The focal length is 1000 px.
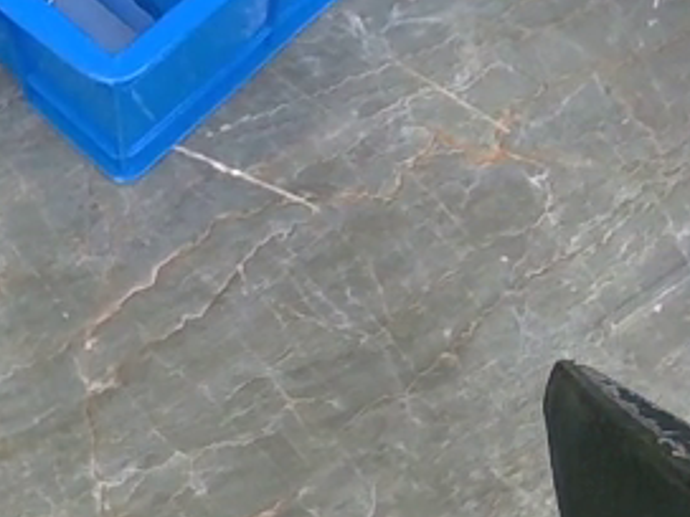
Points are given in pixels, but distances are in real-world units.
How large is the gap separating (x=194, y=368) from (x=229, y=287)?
34mm

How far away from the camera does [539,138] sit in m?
0.420

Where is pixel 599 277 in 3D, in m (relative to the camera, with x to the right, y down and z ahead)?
(0.100, 0.008, 0.400)

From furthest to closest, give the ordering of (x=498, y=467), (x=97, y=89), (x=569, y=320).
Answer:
(x=569, y=320) → (x=498, y=467) → (x=97, y=89)

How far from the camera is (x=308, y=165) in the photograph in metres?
0.398

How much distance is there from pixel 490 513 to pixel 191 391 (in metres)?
0.116

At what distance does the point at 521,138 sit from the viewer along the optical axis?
41.8 centimetres

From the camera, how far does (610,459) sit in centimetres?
12.4

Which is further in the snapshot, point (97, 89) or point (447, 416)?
point (447, 416)

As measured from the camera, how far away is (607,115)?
42.9cm

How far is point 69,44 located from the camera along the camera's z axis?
30.5 centimetres

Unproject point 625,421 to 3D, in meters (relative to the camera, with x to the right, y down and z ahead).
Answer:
(0.033, 0.020, 0.122)

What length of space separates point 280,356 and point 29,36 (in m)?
0.143

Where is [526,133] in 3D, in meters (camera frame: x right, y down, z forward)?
(0.074, -0.052, 0.419)

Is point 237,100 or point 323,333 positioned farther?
point 237,100

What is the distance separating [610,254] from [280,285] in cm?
13.3

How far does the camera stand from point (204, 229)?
381 millimetres

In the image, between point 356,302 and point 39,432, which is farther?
point 356,302

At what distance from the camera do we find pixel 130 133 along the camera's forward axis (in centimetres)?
35.5

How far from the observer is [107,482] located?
34.0 centimetres

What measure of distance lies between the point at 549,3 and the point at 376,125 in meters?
0.103

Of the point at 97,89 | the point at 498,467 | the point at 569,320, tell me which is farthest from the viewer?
the point at 569,320

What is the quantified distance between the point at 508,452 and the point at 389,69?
0.539 feet
